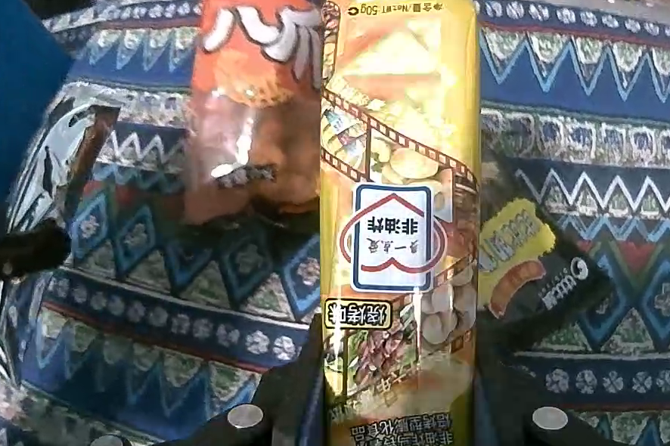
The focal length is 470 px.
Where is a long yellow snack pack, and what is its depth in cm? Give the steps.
Pixel: (401, 64)
Endpoints: (324, 340), (474, 342)
Apparent size = sqrt((474 - 324)**2 + (342 - 340)**2) = 150 px
Actual size ~ 3.3 cm
Depth = focal length * actual size / apparent size = 470 * 3.3 / 150 = 10.3 cm
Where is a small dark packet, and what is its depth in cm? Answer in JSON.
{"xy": [536, 272], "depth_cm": 19.6}
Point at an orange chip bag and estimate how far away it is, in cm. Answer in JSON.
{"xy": [255, 85], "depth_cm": 18.3}
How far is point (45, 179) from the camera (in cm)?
15.8
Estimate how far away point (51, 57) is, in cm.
28.2
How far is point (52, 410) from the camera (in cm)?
19.2
